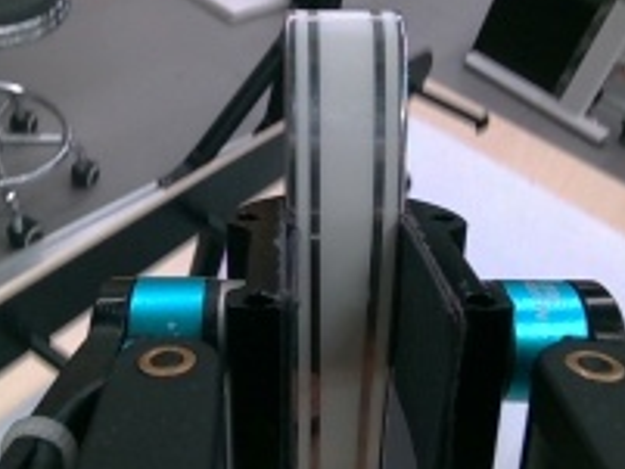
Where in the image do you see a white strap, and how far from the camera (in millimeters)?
(346, 237), 89 millimeters

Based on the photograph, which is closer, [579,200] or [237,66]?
[579,200]

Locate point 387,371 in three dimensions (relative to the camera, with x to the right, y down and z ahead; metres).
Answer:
(0.010, 0.018, 0.092)

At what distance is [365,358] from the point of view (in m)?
0.091

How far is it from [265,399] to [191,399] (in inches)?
0.83

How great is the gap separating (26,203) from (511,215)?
1062mm

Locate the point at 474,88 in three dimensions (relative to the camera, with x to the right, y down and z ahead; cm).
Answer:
(50.9, -46.3, 216.4)

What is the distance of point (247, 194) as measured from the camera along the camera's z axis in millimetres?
230

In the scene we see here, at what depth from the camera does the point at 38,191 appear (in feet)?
4.470

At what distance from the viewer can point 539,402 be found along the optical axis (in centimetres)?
7.1

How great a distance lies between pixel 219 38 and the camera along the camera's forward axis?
6.611 ft

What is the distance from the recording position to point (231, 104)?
141.3cm

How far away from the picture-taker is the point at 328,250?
0.290 feet

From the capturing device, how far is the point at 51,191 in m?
1.371

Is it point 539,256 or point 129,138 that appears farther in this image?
point 129,138

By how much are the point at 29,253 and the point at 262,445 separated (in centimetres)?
124.3

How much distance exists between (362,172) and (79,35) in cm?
195.2

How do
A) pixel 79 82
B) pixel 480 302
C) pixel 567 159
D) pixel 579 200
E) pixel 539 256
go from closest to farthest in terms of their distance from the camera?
pixel 480 302 < pixel 539 256 < pixel 579 200 < pixel 567 159 < pixel 79 82
